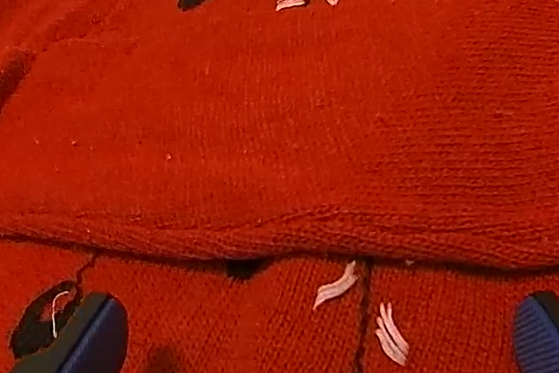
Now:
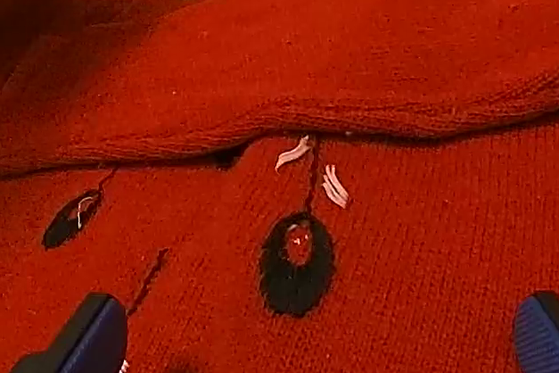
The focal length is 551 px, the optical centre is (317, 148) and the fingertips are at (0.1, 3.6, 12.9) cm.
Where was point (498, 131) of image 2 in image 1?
out of view
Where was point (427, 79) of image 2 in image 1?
[510, 190]
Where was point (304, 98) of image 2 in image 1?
[351, 211]
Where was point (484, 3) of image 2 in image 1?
out of view
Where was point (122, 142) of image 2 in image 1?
[106, 224]
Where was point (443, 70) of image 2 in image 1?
[529, 176]
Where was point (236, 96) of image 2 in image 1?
[254, 185]
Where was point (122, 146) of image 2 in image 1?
[106, 231]
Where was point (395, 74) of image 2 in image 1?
[468, 178]
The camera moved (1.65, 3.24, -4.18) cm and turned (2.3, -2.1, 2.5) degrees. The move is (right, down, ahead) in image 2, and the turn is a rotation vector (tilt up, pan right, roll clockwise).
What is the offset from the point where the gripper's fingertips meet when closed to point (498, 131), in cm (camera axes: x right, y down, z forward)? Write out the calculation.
In image 1: out of view, so can't triangulate
Depth by eye ≈ 14.7 cm
Right of the camera ≈ 5.0 cm
Down from the camera ≈ -0.5 cm
Offset = (right, down, depth) − fingertips = (5.0, -0.5, 14.7) − (0.1, 3.6, 12.9) = (4.9, -4.1, 1.8) cm
Is that point where the fingertips would close? no
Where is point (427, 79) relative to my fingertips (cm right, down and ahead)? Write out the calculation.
In image 1: (510, 190)
Lens distortion: small
With the camera's turn undone = (510, 190) rotated by (-2.3, 2.1, -2.5) degrees = (536, 204)
Shift in y = 204 − 79 = 125 px
Pixels from centre = 204 − 148 = 56 px
Depth = (focal length × move down − pixels from centre × move ahead) ÷ shift = (551 × 3.24 − 56 × (-4.18)) ÷ 125 = (1785.24 − (-234.08)) ÷ 125 = 2019.32 ÷ 125 = 16.2 cm
Right of the camera = (x − centre x) × depth ÷ focal length = (427 − 317) × 16.2 ÷ 551 = 3.2 cm
Down from the camera = (y − centre y) × depth ÷ focal length = (79 − 148) × 16.2 ÷ 551 = -2.0 cm
Offset = (right, down, depth) − fingertips = (3.2, -2.0, 16.2) − (0.1, 3.6, 12.9) = (3.1, -5.6, 3.3) cm
Is that point where the fingertips would close? no
